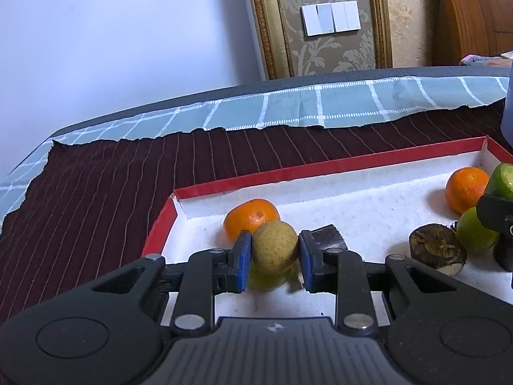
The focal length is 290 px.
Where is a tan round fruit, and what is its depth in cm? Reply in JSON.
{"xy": [274, 241], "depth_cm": 14.2}
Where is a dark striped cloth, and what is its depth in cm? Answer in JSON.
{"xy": [84, 220], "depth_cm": 29.0}
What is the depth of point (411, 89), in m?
0.430
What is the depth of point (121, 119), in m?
0.591
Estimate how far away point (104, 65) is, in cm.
74.8
